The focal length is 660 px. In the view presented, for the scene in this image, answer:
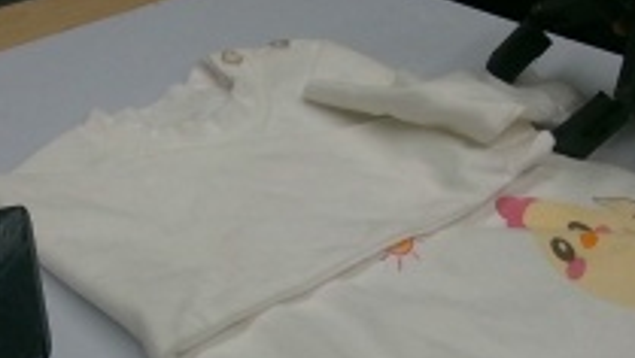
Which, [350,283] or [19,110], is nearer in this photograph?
[350,283]

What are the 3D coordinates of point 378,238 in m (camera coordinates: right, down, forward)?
(0.026, 0.026, 0.286)

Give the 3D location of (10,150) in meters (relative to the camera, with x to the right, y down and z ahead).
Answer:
(-0.147, -0.013, 0.316)

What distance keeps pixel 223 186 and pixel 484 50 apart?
0.268 m

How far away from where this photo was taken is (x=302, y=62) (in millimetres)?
413

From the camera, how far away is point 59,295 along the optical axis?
0.241 meters

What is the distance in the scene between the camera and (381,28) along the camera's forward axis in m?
0.502

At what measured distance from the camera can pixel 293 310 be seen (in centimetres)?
24.5

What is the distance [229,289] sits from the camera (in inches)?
9.70

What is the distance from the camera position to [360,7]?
53.6 centimetres

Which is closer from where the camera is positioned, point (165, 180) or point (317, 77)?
point (165, 180)

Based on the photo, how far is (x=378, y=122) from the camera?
37.6 cm

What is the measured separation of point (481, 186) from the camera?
1.085 ft

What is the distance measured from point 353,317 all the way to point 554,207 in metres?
0.139

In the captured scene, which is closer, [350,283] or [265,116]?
[350,283]

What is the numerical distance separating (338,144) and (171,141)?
0.087m

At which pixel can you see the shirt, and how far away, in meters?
(281, 207), 0.297 meters

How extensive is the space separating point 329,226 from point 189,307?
81 mm
